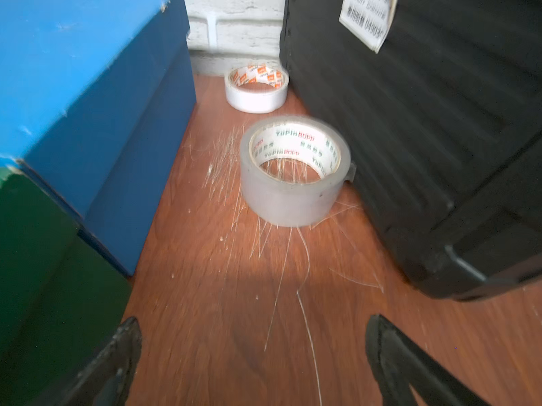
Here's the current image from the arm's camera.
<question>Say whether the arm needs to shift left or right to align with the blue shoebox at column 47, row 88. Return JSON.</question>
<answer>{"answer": "left"}</answer>
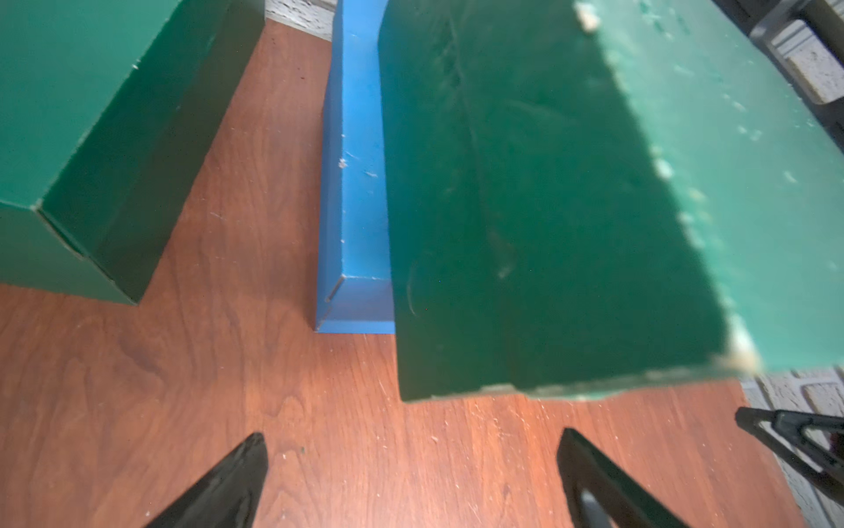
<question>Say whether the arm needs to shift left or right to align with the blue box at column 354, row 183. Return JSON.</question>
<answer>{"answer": "left"}</answer>
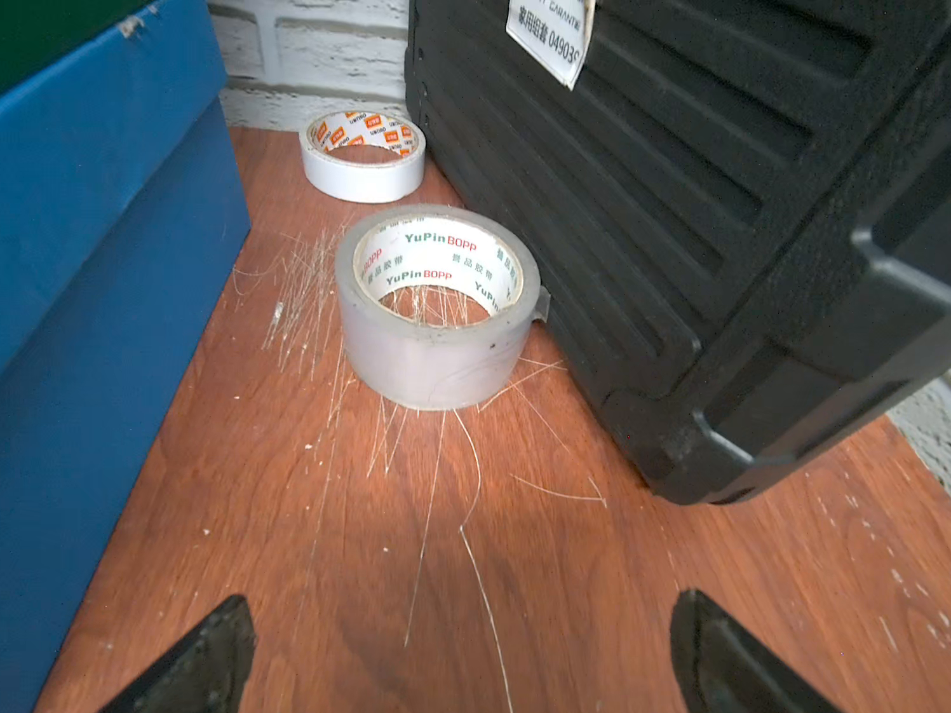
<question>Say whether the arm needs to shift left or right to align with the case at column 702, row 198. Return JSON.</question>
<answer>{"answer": "right"}</answer>
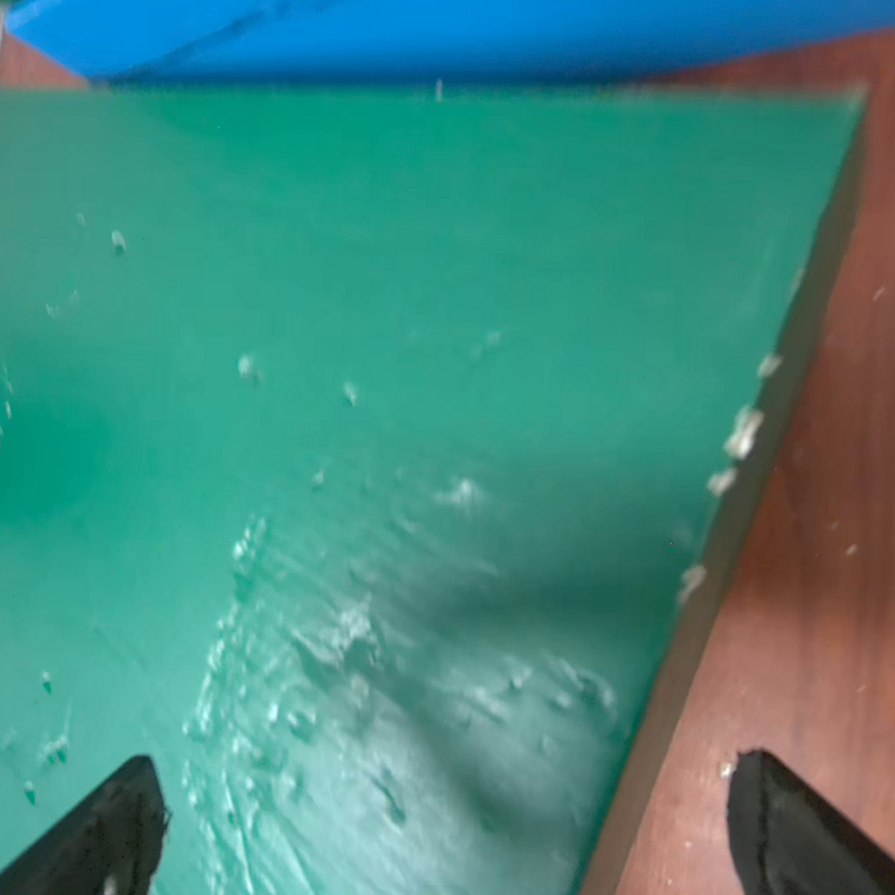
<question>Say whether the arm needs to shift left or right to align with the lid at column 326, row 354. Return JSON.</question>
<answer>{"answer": "left"}</answer>
